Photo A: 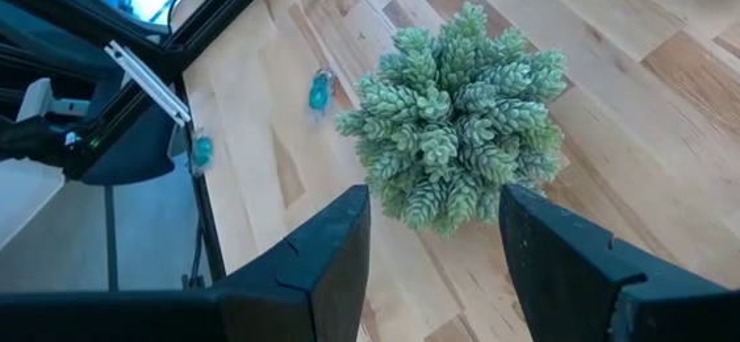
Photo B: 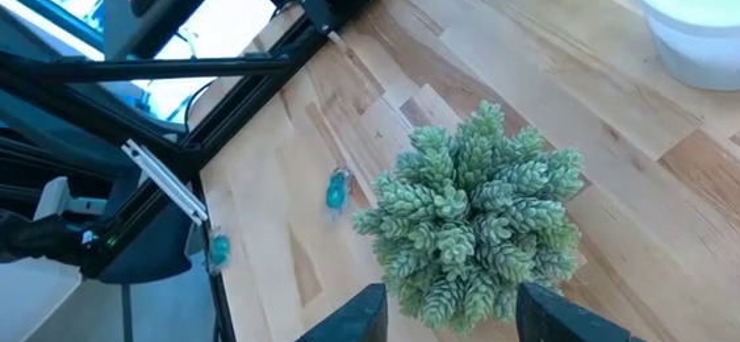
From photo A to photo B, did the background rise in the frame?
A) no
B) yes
A
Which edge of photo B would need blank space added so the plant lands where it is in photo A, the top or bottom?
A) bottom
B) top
A
